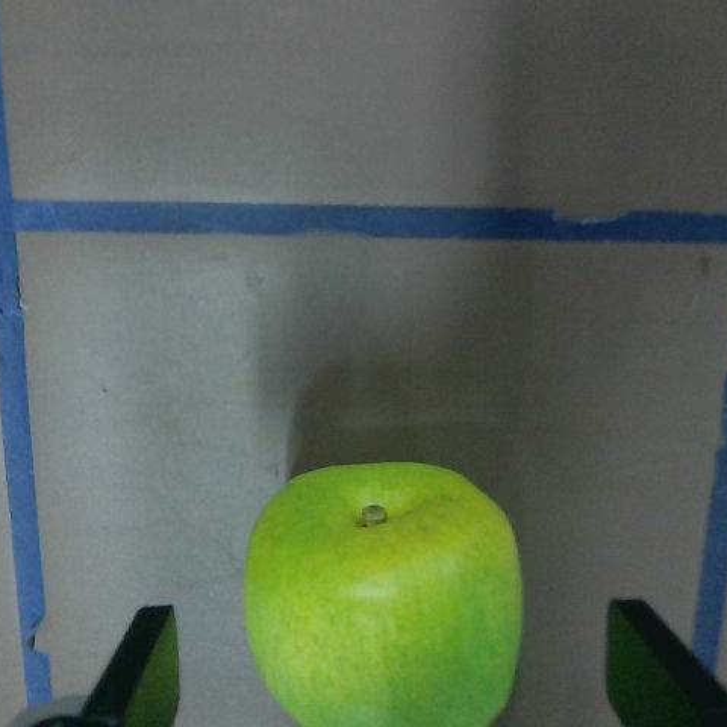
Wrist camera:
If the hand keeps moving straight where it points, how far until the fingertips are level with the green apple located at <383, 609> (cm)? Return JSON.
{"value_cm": 1.5}
